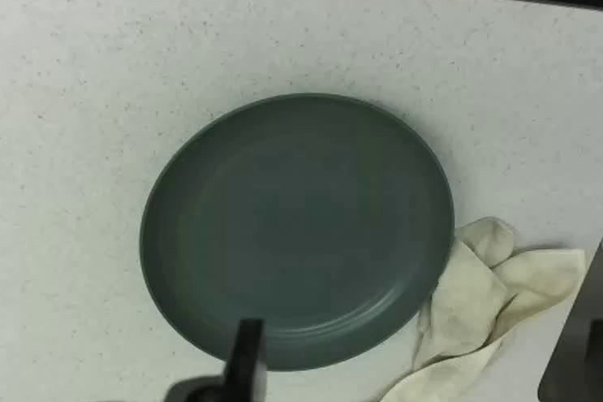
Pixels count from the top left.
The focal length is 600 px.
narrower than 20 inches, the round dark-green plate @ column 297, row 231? Yep
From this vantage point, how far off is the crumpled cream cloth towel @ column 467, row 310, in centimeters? The camera is 51.5 centimeters from the crumpled cream cloth towel @ column 467, row 310.
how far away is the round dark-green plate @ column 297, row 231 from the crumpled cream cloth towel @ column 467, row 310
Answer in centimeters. approx 16.2 centimeters
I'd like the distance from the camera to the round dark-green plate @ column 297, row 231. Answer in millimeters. 498 millimeters from the camera.
